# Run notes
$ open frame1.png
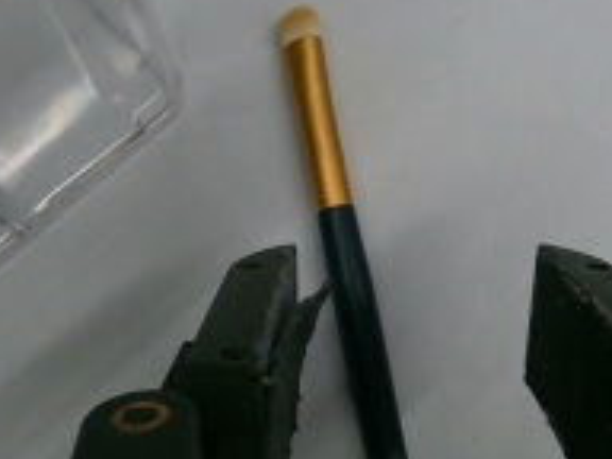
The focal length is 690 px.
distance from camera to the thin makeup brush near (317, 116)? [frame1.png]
The depth of the thin makeup brush near (317, 116) is 13.5 centimeters.

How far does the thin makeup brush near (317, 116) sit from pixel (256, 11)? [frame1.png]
Measured point to point, pixel (256, 11) and the thin makeup brush near (317, 116) are 2.8 centimeters apart.

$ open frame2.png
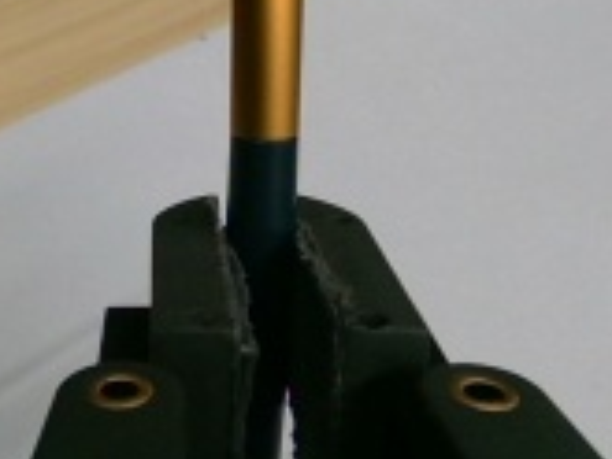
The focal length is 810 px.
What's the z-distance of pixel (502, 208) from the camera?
The camera sees pixel (502, 208) at a depth of 33.4 centimeters.

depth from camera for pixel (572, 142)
The picture puts pixel (572, 142) at a depth of 37.3 centimeters.

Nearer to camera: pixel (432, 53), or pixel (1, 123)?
Of pixel (432, 53) and pixel (1, 123), nearest the camera position is pixel (1, 123).

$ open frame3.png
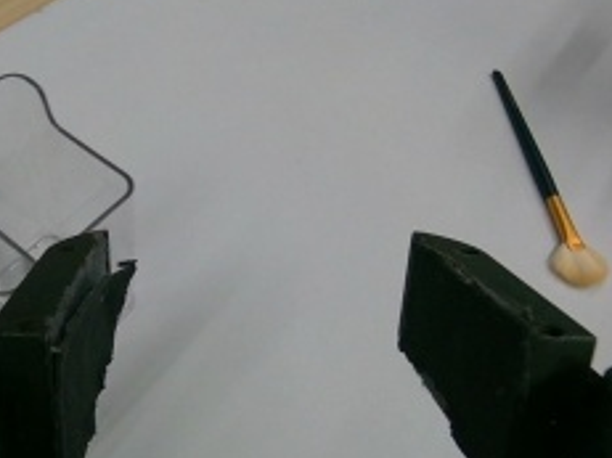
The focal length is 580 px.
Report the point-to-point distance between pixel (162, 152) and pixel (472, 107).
Pixel (472, 107) lies at a distance from pixel (162, 152) of about 20.1 centimeters.

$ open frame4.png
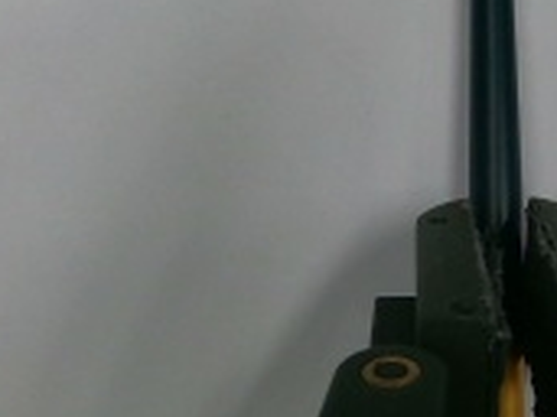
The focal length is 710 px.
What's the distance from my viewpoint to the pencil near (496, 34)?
From the viewpoint of this photo, the pencil near (496, 34) is 10.7 centimeters away.

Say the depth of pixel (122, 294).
The camera is separated from pixel (122, 294) by 11.6 centimeters.

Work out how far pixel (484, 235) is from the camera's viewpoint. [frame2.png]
Measured from the camera, pixel (484, 235) is 32.3 centimeters away.

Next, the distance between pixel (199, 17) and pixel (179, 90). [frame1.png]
The straight-line distance between pixel (199, 17) and pixel (179, 90) is 1.6 centimeters.

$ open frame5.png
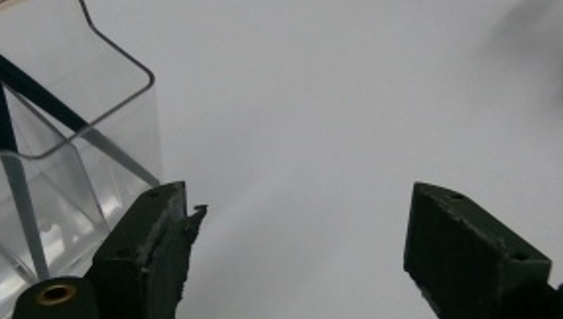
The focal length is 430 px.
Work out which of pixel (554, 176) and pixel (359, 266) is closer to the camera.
Comparing how far pixel (554, 176) and pixel (359, 266) are from the camera, the nearer is pixel (359, 266).

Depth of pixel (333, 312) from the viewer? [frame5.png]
From the look of it, pixel (333, 312) is 21.6 centimeters from the camera.

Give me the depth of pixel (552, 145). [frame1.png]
Pixel (552, 145) is at a depth of 13.8 centimeters.

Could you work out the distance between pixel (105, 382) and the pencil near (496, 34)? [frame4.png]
The pencil near (496, 34) lies at a distance from pixel (105, 382) of about 8.1 centimeters.

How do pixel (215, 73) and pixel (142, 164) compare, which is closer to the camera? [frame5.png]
Weighing pixel (215, 73) against pixel (142, 164) for camera distance, the nearer is pixel (142, 164).

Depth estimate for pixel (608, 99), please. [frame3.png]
The camera is separated from pixel (608, 99) by 42.2 centimeters.

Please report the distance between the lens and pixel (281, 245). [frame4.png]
Pixel (281, 245) appears at a camera distance of 11.3 centimeters.

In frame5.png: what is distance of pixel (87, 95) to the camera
The distance between the lens and pixel (87, 95) is 21.6 centimeters.

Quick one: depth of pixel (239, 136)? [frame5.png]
The picture puts pixel (239, 136) at a depth of 27.0 centimeters.

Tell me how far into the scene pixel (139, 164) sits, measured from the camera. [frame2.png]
Relative to the camera, pixel (139, 164) sits at a depth of 28.8 centimeters.

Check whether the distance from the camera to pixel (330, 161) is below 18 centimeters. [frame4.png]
Yes.

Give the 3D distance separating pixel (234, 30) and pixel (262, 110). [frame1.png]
Pixel (234, 30) and pixel (262, 110) are 1.8 centimeters apart.

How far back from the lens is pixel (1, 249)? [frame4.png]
The z-distance from the camera to pixel (1, 249) is 12.1 centimeters.

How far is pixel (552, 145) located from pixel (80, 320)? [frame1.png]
Pixel (552, 145) and pixel (80, 320) sit about 9.8 centimeters from each other.

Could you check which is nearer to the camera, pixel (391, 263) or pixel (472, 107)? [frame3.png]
Comparing how far pixel (391, 263) and pixel (472, 107) are from the camera, the nearer is pixel (391, 263).

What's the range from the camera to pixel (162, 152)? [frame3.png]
Seen from the camera, pixel (162, 152) lies at a depth of 30.9 centimeters.

